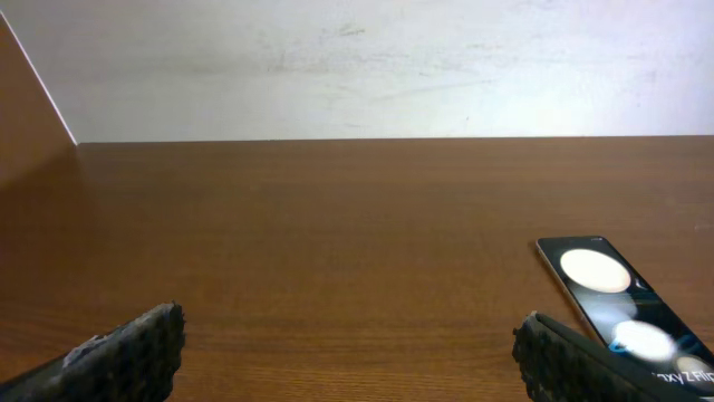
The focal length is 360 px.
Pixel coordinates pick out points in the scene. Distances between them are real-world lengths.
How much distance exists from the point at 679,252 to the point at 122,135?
81.9 centimetres

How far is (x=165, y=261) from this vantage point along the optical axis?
0.376 meters

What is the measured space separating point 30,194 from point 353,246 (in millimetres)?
477

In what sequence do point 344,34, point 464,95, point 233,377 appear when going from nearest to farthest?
1. point 233,377
2. point 344,34
3. point 464,95

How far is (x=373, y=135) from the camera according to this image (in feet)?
2.023

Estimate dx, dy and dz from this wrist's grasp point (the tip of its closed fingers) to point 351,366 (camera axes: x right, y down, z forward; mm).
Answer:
(-4, 89, 174)

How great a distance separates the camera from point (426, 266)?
1.167 feet

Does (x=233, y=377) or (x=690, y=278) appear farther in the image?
(x=690, y=278)

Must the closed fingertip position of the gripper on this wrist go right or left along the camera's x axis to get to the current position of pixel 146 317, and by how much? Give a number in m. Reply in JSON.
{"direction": "left", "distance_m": 0.048}

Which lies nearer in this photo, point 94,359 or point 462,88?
point 94,359

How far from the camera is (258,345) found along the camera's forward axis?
0.287 m

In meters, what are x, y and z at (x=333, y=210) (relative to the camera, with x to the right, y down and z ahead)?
(-0.031, 0.011, 0.444)

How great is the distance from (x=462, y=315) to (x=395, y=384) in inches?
3.33

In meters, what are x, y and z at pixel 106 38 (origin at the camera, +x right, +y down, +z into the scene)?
(-0.392, -0.254, 0.558)

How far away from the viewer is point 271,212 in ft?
1.458

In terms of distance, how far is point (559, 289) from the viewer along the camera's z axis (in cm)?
32.3

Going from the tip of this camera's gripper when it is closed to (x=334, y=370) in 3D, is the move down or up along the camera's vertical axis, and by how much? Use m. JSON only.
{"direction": "down", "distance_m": 0.091}

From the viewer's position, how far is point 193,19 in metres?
0.534

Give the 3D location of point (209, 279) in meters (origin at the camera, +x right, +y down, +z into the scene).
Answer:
(-0.145, 0.076, 0.351)

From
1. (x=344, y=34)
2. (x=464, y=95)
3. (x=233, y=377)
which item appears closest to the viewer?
(x=233, y=377)

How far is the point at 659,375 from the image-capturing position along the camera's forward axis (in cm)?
24.6

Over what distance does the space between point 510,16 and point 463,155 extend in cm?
20.4

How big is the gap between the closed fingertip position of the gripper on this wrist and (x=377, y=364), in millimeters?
195

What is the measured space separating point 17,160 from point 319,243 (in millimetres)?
529

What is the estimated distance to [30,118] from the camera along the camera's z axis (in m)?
0.584

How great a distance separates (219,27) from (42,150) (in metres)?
0.372

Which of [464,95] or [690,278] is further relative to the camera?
[464,95]
